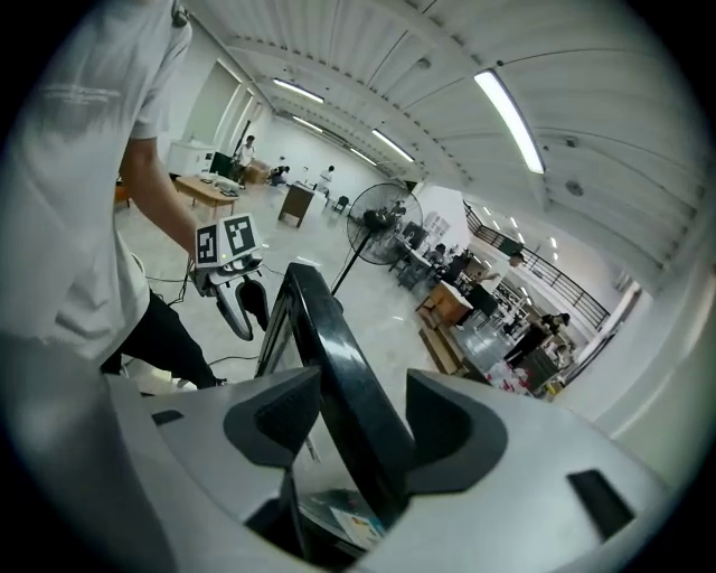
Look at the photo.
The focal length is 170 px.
Is the spot at pixel (217,245) in front of the spot at pixel (284,268), as seen from the camera? Answer yes or no. Answer: yes
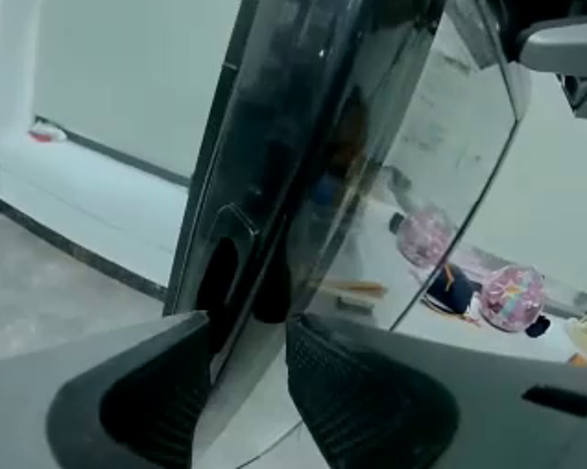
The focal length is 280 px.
Is the spot at pixel (41,335) in front of the spot at pixel (423,316), as seen from the camera? Answer yes or no. Answer: yes
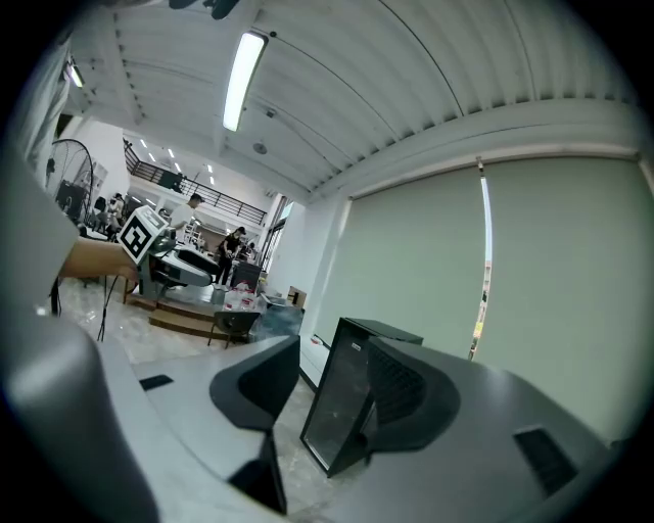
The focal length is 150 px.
Is the spot at pixel (361,359) in front of the spot at pixel (407,267), as seen from the camera? Answer yes or no. Answer: yes
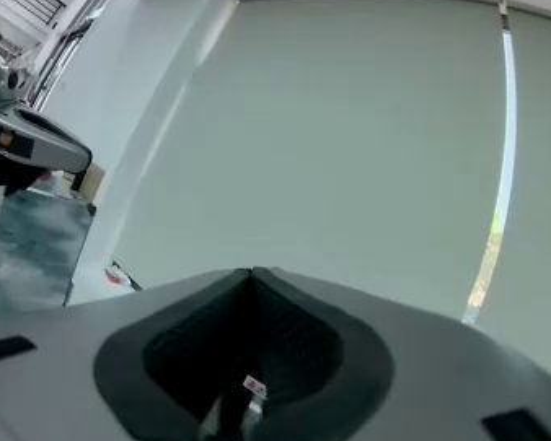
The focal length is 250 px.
Is the spot at pixel (35,266) in front of the spot at pixel (131,101), as seen from the camera? Answer yes or no. Answer: yes
